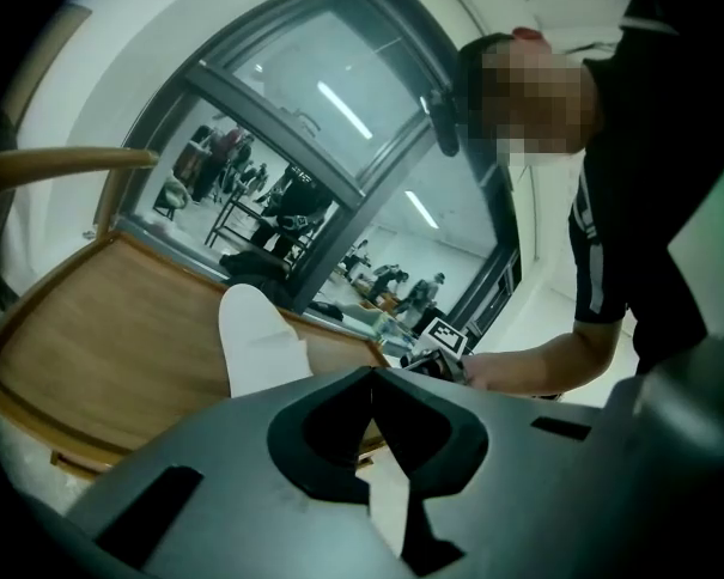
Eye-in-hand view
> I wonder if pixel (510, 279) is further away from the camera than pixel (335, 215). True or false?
true
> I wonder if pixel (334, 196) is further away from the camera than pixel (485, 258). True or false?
false
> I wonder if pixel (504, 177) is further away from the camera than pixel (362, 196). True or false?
true
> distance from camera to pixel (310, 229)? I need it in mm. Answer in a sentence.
The camera sees pixel (310, 229) at a depth of 828mm.
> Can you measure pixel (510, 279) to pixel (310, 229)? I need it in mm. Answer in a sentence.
The segment joining pixel (510, 279) and pixel (310, 229) has a length of 2433mm.
